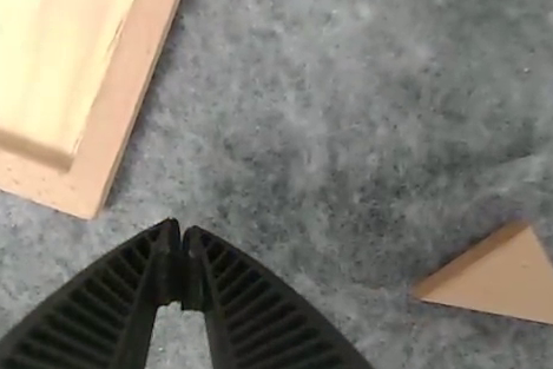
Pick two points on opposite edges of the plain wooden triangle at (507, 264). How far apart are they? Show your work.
True size ≈ 2.4 cm
Edge pixels: (498, 314), (515, 221)
Size in pixels = √((515 − 498)² + (314 − 221)²) = 95 px
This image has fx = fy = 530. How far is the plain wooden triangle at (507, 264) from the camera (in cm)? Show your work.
Depth = focal length × true size / size in pixels = 530 × 2.4 / 95 = 13.4 cm
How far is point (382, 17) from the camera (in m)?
0.14
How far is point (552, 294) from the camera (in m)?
0.14
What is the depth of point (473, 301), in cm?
13.8
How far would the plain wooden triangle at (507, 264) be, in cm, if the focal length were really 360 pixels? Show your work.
Depth = focal length × true size / size in pixels = 360 × 2.4 / 95 = 9.1 cm
